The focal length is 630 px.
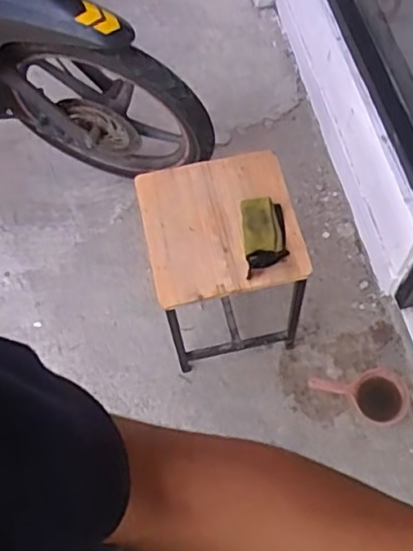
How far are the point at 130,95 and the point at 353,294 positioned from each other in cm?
72.7

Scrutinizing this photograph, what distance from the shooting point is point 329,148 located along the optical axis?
1.755 m

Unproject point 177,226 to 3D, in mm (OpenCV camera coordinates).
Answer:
(-53, -95, 1201)

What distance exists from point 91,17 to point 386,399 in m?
1.018

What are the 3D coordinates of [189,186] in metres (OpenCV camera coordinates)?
(-0.031, -0.178, 1.243)

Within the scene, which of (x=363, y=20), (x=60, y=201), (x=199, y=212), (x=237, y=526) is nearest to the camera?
(x=237, y=526)

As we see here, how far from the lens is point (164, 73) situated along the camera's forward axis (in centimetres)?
131.1

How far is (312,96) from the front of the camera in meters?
1.829

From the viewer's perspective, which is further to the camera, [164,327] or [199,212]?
[164,327]

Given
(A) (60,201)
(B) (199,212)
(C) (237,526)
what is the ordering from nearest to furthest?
(C) (237,526) → (B) (199,212) → (A) (60,201)

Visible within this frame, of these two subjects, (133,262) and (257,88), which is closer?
(133,262)

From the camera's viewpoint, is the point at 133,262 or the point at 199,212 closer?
the point at 199,212

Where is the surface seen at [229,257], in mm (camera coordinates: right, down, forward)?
(45, -36, 1162)

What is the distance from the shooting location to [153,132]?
1.534 metres

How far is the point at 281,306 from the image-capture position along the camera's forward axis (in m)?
1.537

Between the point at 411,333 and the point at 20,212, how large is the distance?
1054mm

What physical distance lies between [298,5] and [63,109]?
887mm

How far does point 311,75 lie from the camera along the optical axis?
5.995 feet

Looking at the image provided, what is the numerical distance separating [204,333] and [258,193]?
1.516 ft

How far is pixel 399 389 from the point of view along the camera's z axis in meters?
1.407

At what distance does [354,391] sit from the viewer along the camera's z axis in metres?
1.447

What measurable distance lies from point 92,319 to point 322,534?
1.291 metres

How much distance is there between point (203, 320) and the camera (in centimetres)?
156.4
